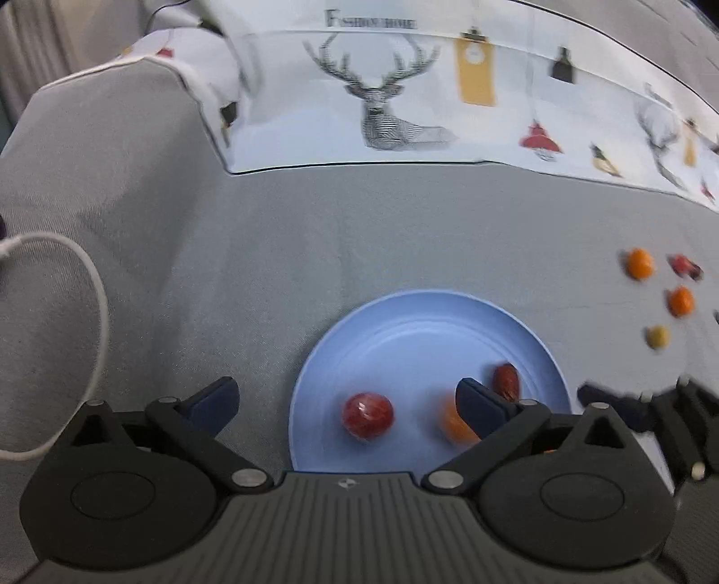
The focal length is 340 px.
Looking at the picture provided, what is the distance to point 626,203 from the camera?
35.9cm

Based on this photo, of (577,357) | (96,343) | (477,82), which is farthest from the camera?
(477,82)

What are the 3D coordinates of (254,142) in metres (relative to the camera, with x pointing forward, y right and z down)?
(0.375, -0.120, -0.197)

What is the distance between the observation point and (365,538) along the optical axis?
4.4cm

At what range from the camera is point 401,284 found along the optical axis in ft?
0.91

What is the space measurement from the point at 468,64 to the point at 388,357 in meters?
0.43

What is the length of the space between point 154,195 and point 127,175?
1.30 inches

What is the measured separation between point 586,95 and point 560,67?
72mm

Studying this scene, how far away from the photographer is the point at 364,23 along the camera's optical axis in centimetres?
33.9

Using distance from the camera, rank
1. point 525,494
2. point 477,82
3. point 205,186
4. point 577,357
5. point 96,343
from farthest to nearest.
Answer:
point 477,82, point 205,186, point 577,357, point 96,343, point 525,494

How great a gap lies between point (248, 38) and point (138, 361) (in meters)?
0.40

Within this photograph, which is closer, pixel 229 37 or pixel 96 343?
pixel 96 343

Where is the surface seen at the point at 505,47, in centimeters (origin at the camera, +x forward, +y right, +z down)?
(35.2, 23.3, -37.7)

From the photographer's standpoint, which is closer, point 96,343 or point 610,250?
point 96,343

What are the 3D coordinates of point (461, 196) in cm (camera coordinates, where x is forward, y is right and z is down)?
(34.2, 12.3, -11.4)

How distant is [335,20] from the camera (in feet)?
1.09

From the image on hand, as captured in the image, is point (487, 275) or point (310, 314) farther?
point (487, 275)

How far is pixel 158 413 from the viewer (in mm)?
81

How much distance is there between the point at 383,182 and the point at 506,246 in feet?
0.49

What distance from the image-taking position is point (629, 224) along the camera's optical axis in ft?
1.10

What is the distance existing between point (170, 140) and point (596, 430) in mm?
317

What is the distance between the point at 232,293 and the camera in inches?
10.61

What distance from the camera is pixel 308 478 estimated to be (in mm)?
60
